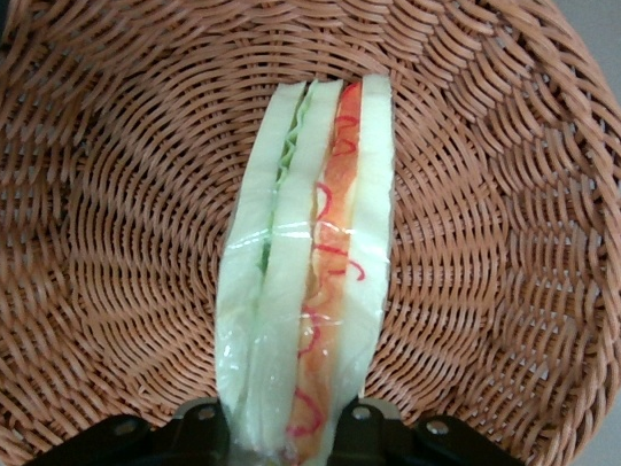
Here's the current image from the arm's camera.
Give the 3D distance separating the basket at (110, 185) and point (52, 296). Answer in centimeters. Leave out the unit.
6
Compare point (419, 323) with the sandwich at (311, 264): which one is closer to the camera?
sandwich at (311, 264)
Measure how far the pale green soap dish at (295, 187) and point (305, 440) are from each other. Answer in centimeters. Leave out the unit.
no pale green soap dish in view
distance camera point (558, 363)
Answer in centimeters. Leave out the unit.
19
